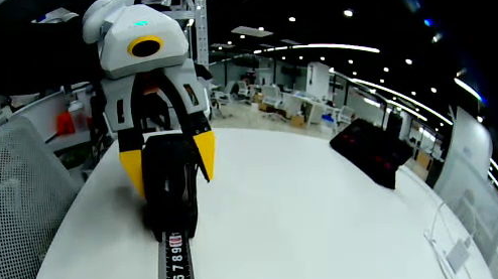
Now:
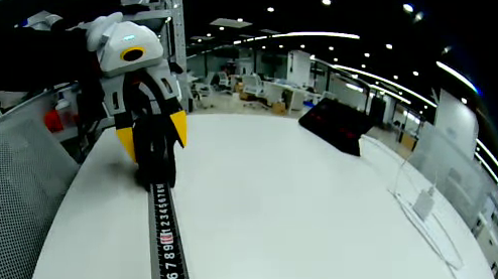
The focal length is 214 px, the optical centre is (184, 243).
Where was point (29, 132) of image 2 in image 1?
[21, 144]
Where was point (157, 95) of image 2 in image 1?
[177, 106]
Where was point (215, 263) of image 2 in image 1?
out of view
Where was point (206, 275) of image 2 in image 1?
out of view
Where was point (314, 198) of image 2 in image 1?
[358, 256]
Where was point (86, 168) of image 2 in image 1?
[87, 191]
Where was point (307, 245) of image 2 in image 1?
out of view
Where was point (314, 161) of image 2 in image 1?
[353, 199]
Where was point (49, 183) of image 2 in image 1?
[43, 209]
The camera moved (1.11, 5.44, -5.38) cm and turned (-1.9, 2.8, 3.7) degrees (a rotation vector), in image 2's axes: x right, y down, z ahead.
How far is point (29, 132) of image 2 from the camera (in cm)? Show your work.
Same point in image 1: (21, 144)
Lens distortion: too large to triangulate
Estimated depth ≈ 24.7 cm
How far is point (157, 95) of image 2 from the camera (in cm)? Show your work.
Same point in image 1: (177, 106)
Lens distortion: too large to triangulate
Estimated depth ≈ 22.2 cm
